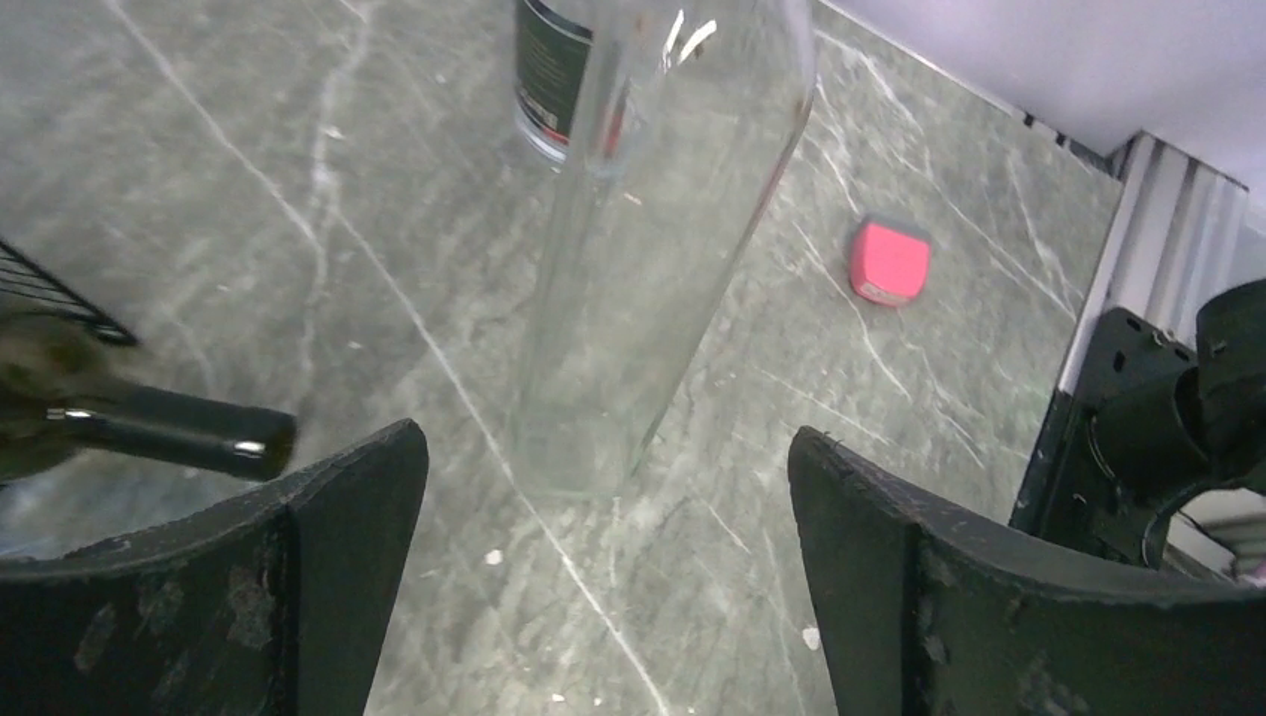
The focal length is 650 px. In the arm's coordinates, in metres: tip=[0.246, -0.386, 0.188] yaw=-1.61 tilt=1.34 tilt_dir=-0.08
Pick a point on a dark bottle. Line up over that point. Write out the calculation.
Dark bottle: at (72, 409)
Where the gripper would land: (550, 558)
Offset right in the picture ≈ -0.189 m
Offset up in the picture ≈ 0.038 m
Picture right, in the arm's axes = (cos(yaw), sin(yaw)) = (cos(-1.61), sin(-1.61)) = (-0.039, -0.999)
Picture up, in the arm's axes = (-sin(yaw), cos(yaw)) = (0.999, -0.039)
Move = offset right × picture right + offset up × picture up = -0.189 × (-0.039, -0.999) + 0.038 × (0.999, -0.039) = (0.045, 0.187) m
Goal = tip + move = (0.246, -0.386) + (0.045, 0.187) = (0.291, -0.199) m
Length of the move = √(0.045² + 0.187²) = 0.192 m
Lined up to begin with (within 0.02 m)? 0.192 ≥ 0.02, so no
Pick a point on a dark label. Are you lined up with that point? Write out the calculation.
Dark label: at (551, 41)
Where the gripper would land: (550, 558)
Offset right in the picture ≈ -0.023 m
Offset up in the picture ≈ 0.225 m
Picture right, in the arm's axes = (cos(yaw), sin(yaw)) = (cos(-1.61), sin(-1.61)) = (-0.039, -0.999)
Picture up, in the arm's axes = (-sin(yaw), cos(yaw)) = (0.999, -0.039)
Move = offset right × picture right + offset up × picture up = -0.023 × (-0.039, -0.999) + 0.225 × (0.999, -0.039) = (0.226, 0.014) m
Goal = tip + move = (0.246, -0.386) + (0.226, 0.014) = (0.472, -0.372) m
Length of the move = √(0.226² + 0.014²) = 0.226 m
Lined up (within 0.02 m)? 0.226 ≥ 0.02, so no
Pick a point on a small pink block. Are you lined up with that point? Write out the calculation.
Small pink block: at (890, 249)
Where the gripper would land: (550, 558)
Offset right in the picture ≈ 0.194 m
Offset up in the picture ≈ 0.188 m
Picture right, in the arm's axes = (cos(yaw), sin(yaw)) = (cos(-1.61), sin(-1.61)) = (-0.039, -0.999)
Picture up, in the arm's axes = (-sin(yaw), cos(yaw)) = (0.999, -0.039)
Move = offset right × picture right + offset up × picture up = 0.194 × (-0.039, -0.999) + 0.188 × (0.999, -0.039) = (0.180, -0.201) m
Goal = tip + move = (0.246, -0.386) + (0.180, -0.201) = (0.426, -0.587) m
Length of the move = √(0.180² + (-0.201)²) = 0.270 m
Lined up (within 0.02 m)? 0.270 ≥ 0.02, so no
